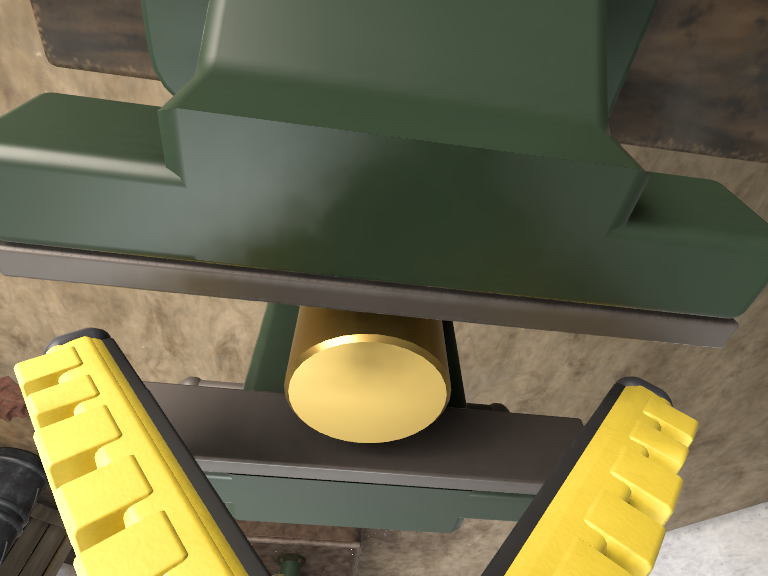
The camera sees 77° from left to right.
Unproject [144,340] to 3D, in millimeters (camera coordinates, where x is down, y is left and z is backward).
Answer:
(165, 751, -1513)

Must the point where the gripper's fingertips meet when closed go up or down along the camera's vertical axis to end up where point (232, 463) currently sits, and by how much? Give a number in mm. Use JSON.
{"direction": "down", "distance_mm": 22}

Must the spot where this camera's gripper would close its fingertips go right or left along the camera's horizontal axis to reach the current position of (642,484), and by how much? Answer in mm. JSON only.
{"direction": "right", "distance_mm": 51}

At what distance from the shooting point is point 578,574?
0.073 meters

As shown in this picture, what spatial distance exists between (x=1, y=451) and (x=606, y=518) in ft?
7.861

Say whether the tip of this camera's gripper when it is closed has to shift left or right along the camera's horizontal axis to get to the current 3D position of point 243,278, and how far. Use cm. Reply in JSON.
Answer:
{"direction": "left", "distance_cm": 2.2}

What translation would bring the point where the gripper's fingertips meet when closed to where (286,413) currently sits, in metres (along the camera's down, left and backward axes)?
(0.012, 0.025, -0.020)

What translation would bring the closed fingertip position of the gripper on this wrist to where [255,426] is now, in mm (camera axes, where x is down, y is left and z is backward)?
(15, 33, -16)

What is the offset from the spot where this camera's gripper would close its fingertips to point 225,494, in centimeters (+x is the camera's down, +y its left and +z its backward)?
(3.5, 4.2, -1.8)

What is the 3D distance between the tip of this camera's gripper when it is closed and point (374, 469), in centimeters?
2.7

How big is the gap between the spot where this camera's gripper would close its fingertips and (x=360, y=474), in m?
0.029

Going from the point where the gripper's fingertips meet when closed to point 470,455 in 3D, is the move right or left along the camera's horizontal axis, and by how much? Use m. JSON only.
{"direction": "right", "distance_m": 0.028}

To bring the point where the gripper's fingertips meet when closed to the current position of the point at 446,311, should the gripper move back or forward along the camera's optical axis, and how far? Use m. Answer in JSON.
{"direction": "back", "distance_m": 0.026}

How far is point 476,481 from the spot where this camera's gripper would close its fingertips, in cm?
4.3

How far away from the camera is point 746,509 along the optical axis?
2.180 m

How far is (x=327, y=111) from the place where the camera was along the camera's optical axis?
0.077 metres

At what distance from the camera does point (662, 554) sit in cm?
228.5

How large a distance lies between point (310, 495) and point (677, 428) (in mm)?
95

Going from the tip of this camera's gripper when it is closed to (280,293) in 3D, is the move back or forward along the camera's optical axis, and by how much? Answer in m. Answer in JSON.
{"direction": "back", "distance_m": 0.029}

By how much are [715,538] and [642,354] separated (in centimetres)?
130.6
